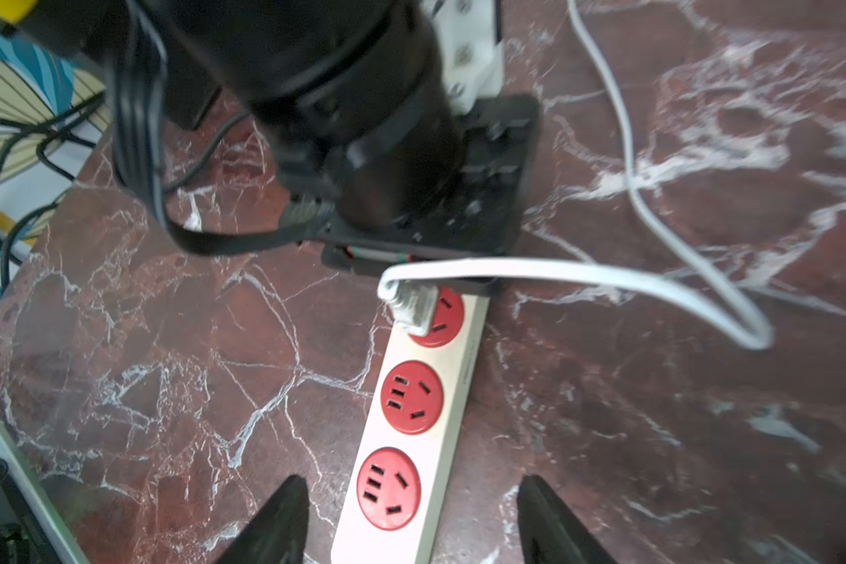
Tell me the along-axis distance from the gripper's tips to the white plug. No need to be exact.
9 centimetres.
